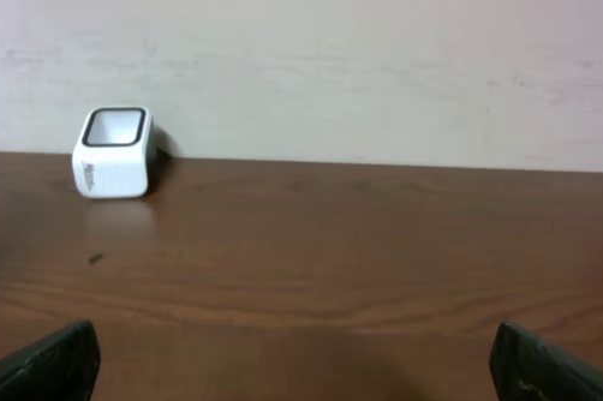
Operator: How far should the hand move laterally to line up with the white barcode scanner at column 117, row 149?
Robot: 21.5 cm to the left.
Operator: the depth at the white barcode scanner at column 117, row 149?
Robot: Approx. 47.5 cm.
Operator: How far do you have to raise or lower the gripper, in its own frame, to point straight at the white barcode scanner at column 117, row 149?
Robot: 5.3 cm down.
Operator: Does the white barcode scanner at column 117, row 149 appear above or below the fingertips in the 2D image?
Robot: Above.
